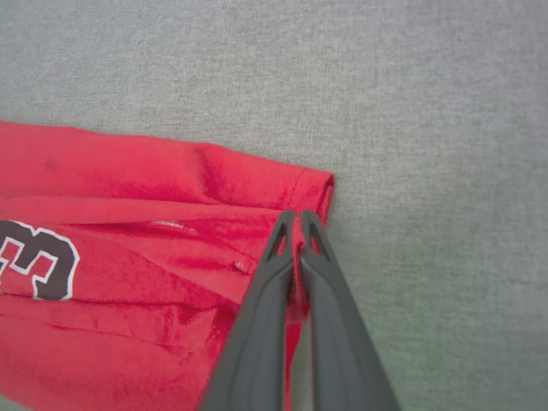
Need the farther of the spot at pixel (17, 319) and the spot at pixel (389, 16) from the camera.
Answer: spot at pixel (17, 319)
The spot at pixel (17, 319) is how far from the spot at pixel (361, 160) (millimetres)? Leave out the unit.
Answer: 226
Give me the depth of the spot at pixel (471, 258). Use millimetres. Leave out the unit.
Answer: 113
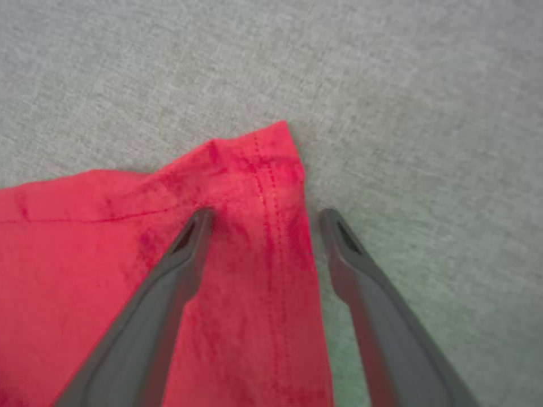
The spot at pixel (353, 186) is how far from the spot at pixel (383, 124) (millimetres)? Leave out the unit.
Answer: 25
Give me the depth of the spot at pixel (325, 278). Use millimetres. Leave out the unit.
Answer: 102
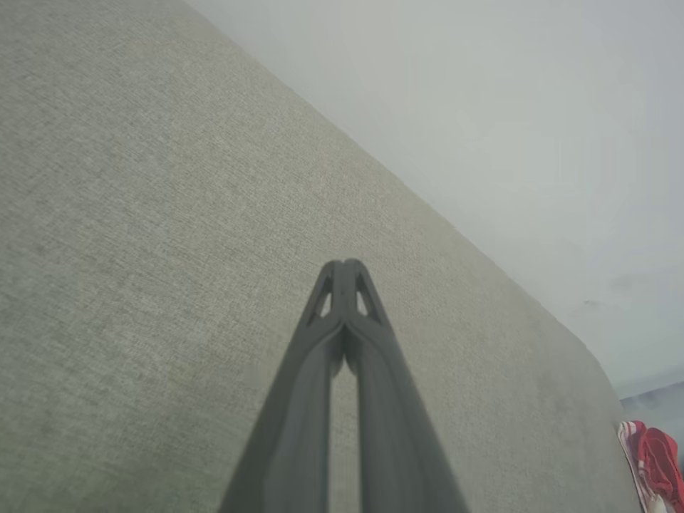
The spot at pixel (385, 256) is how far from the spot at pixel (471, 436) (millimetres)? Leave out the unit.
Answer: 156
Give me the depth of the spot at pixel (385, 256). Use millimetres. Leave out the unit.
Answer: 308
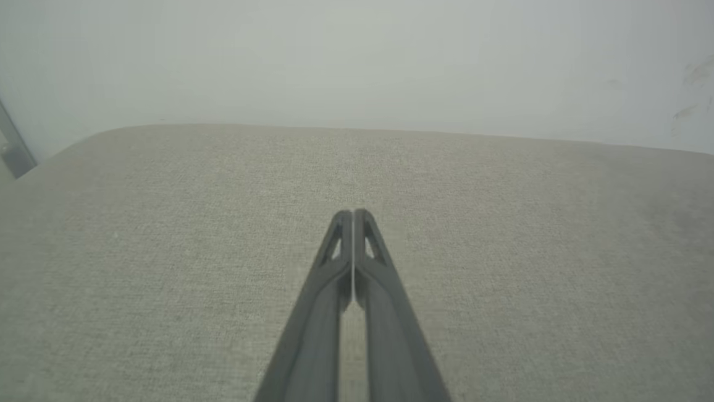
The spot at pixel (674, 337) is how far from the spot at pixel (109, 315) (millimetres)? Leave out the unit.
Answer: 385
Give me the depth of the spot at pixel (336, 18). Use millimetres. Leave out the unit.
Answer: 520
